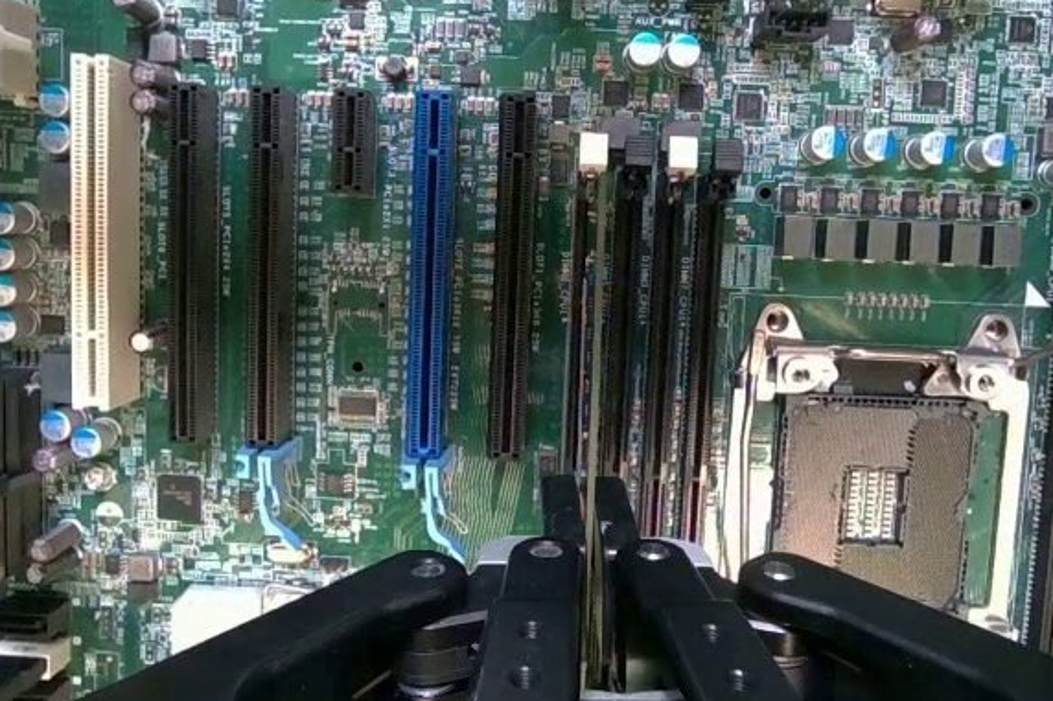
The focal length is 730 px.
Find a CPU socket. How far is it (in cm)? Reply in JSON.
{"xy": [888, 479], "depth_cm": 18.6}
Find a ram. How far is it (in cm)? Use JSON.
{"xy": [590, 321], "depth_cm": 18.3}
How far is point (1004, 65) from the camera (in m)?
0.179
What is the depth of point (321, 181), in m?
0.186
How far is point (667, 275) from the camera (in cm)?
18.2
